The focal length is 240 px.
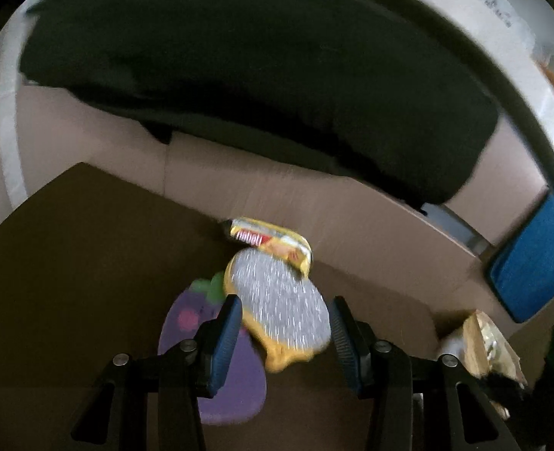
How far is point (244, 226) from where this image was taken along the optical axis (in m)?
0.21

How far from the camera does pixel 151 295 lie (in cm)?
17.3

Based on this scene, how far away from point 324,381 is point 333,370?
0.02 metres

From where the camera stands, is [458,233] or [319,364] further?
[458,233]

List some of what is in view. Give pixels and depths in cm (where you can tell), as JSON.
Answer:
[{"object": "blue cushion", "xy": [536, 264]}, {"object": "yellow snack wrapper", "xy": [280, 245], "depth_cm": 21.4}]

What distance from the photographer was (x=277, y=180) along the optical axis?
23.6 centimetres

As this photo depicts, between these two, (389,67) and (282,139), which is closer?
(389,67)

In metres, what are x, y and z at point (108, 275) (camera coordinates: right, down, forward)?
(-0.150, 0.042, 0.165)

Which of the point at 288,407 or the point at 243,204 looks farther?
the point at 243,204

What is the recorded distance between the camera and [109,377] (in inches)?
2.03

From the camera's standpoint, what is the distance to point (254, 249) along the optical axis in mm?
205

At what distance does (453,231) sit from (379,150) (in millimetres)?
164

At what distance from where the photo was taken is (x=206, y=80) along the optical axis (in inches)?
6.32

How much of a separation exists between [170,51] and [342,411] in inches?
13.42

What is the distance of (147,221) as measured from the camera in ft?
0.76

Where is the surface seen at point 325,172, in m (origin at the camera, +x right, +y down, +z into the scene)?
(0.045, -0.049, 0.210)

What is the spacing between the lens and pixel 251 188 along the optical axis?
0.811 feet

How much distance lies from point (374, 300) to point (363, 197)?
0.14m
